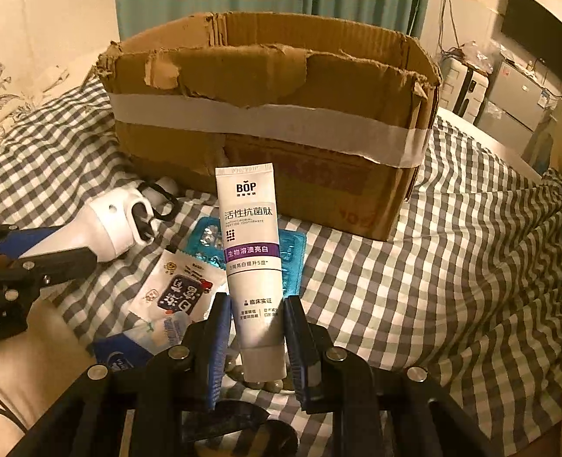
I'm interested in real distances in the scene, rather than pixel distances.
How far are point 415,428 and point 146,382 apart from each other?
0.075 metres

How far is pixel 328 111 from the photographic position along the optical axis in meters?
0.151

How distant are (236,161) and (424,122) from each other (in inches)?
5.55

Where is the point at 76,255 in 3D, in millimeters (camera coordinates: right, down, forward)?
(-132, 17, 137)

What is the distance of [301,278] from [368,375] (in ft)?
0.466

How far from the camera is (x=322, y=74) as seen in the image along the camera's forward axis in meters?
0.133

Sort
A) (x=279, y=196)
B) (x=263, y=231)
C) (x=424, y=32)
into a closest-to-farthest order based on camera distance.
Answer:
(x=263, y=231) → (x=279, y=196) → (x=424, y=32)

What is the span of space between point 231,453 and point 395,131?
22.4 cm

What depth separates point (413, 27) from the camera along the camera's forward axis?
1.370 meters

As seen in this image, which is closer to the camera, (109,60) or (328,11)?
(109,60)

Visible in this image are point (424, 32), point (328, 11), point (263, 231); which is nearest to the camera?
point (263, 231)

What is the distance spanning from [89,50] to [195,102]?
0.874 metres

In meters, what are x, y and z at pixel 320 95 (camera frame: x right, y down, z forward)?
(0.024, -0.078, 0.144)

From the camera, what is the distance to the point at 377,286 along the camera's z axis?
0.212 meters

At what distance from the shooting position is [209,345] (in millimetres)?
86

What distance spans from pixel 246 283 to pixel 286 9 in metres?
2.148

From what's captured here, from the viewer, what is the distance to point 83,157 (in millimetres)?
227

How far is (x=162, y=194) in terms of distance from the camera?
239 mm

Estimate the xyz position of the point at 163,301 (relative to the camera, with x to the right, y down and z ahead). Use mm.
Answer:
(-86, 55, 180)

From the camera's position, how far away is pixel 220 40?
0.314 m

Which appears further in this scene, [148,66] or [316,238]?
[316,238]

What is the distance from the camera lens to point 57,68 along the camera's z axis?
0.488m

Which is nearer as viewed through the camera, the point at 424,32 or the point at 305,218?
the point at 305,218
